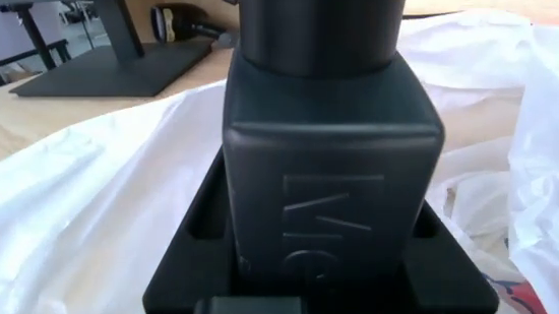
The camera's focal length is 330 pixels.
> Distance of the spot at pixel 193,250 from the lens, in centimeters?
7.7
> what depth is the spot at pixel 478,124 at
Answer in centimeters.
18.7
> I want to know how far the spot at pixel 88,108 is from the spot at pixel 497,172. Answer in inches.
16.0
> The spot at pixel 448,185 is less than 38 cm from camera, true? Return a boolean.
true
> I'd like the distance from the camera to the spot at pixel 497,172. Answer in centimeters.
16.9
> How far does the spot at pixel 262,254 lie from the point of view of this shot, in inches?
2.8
